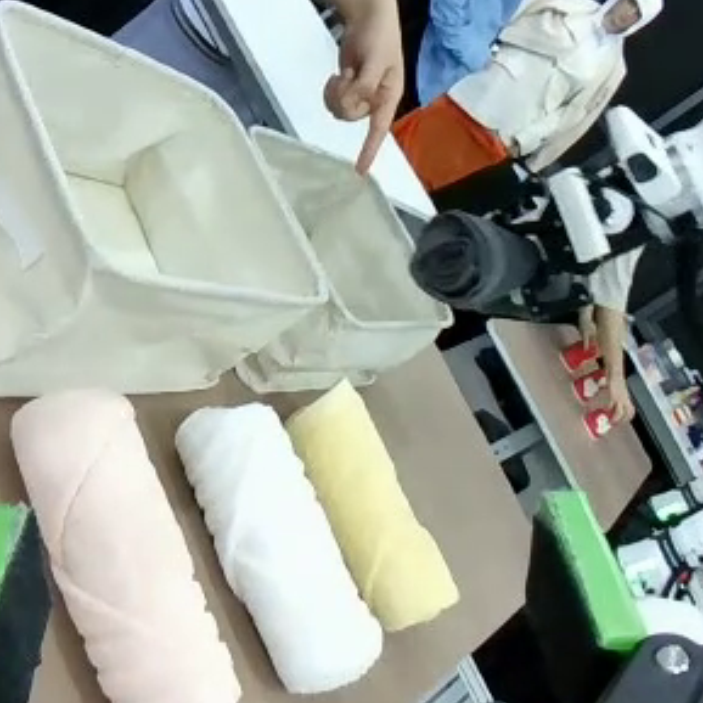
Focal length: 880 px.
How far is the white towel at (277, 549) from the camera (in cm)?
61.1
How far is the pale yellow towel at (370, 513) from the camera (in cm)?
74.4
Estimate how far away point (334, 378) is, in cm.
87.9
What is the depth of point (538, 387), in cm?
209.2
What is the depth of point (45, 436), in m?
0.482
